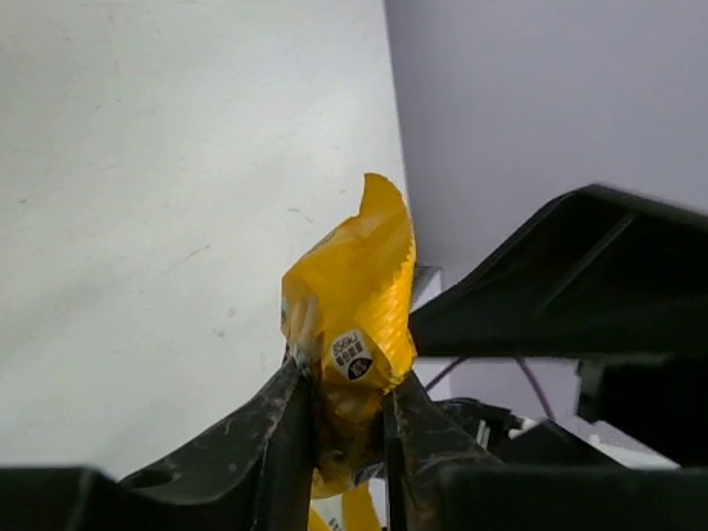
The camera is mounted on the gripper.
### Tell me the distance from the viewpoint to point (379, 349). (Unit: millimetres) A rough figure will do.
110mm

### How far is point (499, 156) from where the picture was taken, in millimetres? A rough figure will do.
678mm

### Which is nearest the camera out of point (245, 346) and point (623, 97)?
point (245, 346)

### With point (684, 504) as zero, what's the depth of point (565, 219), in millimetres? A rough figure will do.
147mm

### What's the z-distance of point (384, 267) from the camera, in millimetres? A rough figure will do.
115mm

### Point (245, 346) to point (499, 156), how far, in millimetres? A rough figure will do.
404mm

